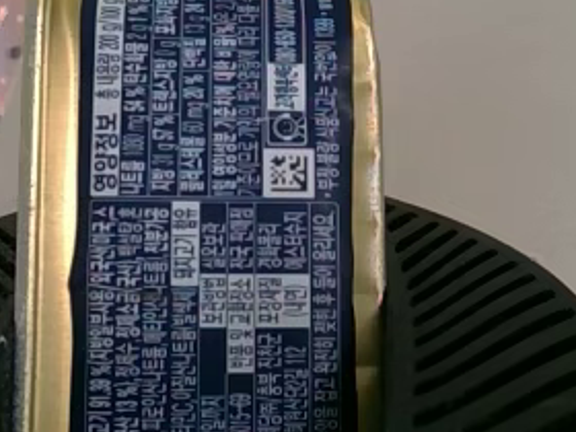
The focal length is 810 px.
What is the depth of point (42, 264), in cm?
10.2
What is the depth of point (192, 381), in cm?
10.2
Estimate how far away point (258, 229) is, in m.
0.105
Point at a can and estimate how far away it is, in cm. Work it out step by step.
Pixel: (200, 274)
Opposite edges: (20, 276), (383, 287)
Size in pixels = √((383 - 20)² + (287 - 276)²) = 363 px
True size ≈ 4.7 cm
Depth = focal length · true size / size in pixels = 810 · 4.7 / 363 = 10.5 cm
